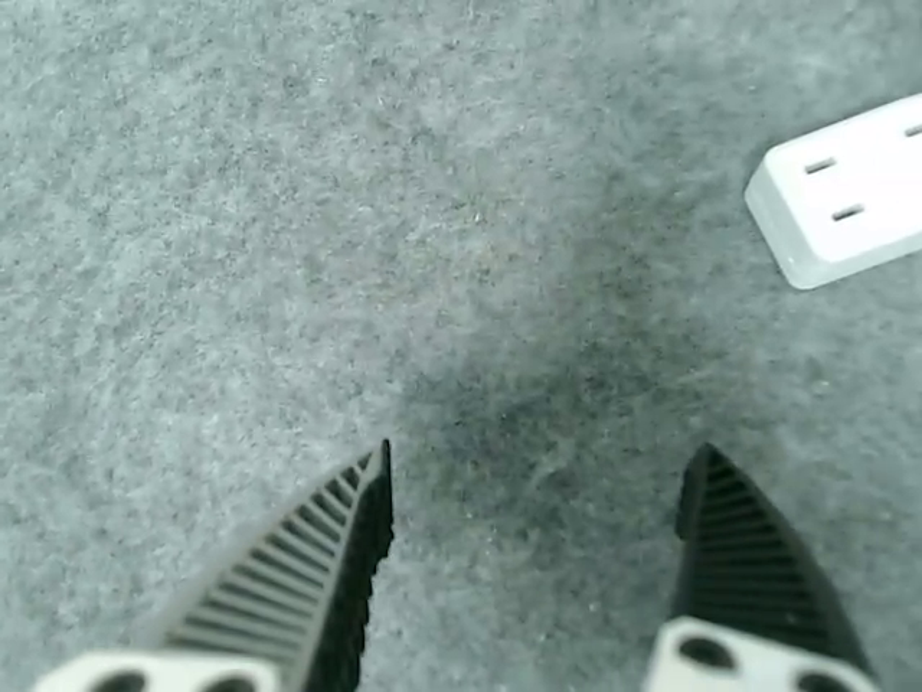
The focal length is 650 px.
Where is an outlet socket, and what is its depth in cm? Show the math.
Position in the image: (843, 202)
Edges: (826, 127), (875, 264)
Apparent span = sqrt((875 - 826)^2 + (264 - 127)^2) = 145 px
Actual span ≈ 2.6 cm
Distance = focal length * actual span / apparent span = 650 * 2.6 / 145 = 11.7 cm
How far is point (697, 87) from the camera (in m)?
0.137
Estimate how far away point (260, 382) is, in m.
0.144
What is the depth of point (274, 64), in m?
0.153
